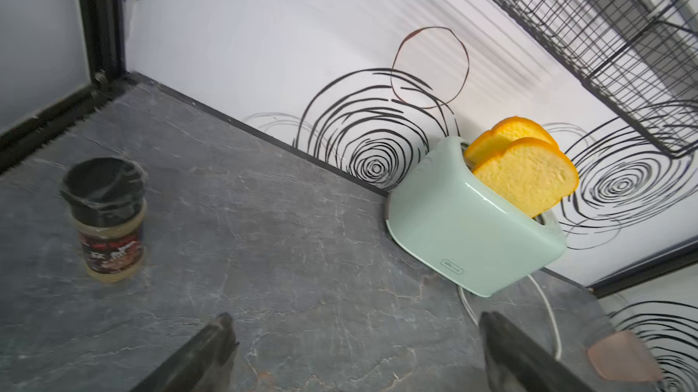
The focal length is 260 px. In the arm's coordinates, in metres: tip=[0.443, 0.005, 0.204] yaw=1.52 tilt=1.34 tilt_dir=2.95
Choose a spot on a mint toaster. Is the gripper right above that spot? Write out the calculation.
Mint toaster: at (458, 228)
Where the gripper would land: below the picture
Error right in the picture ≈ 0.212 m
Error up in the picture ≈ 0.179 m
Picture right, in the arm's axes = (cos(yaw), sin(yaw)) = (cos(1.52), sin(1.52)) = (0.051, 0.999)
Picture up, in the arm's axes = (-sin(yaw), cos(yaw)) = (-0.999, 0.051)
Move = error right × picture right + error up × picture up = 0.212 × (0.051, 0.999) + 0.179 × (-0.999, 0.051) = (-0.168, 0.221) m
New position = tip + move = (0.443, 0.005) + (-0.168, 0.221) = (0.275, 0.226) m
Distance to move = √((-0.168)² + 0.221²) = 0.278 m
Lined up (within 0.02 m)? 0.278 ≥ 0.02, so no
